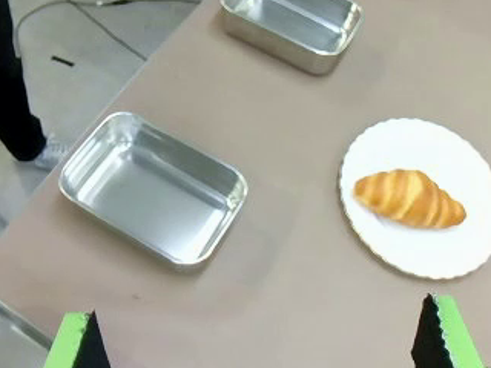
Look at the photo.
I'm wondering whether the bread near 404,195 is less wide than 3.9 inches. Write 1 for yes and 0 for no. 1
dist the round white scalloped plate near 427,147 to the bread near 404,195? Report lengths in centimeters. Around 11.2 centimeters.
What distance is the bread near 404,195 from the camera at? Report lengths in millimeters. Around 625 millimeters.
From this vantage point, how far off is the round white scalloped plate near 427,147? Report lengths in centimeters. Close to 69.9 centimeters.
